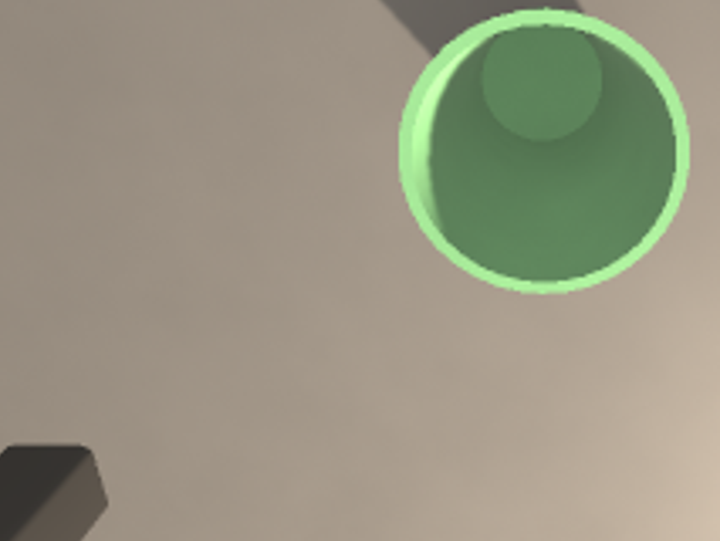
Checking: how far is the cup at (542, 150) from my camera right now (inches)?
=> Approximately 9.9 inches.
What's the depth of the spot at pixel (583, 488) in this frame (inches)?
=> Approximately 12.7 inches.
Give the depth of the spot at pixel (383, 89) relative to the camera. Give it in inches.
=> Approximately 10.6 inches.
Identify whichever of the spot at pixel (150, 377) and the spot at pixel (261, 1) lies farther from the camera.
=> The spot at pixel (150, 377).
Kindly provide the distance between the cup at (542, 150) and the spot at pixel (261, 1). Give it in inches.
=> Approximately 4.0 inches.
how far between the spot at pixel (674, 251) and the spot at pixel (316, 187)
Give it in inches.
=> Approximately 5.2 inches.
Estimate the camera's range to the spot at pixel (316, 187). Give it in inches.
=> Approximately 11.4 inches.
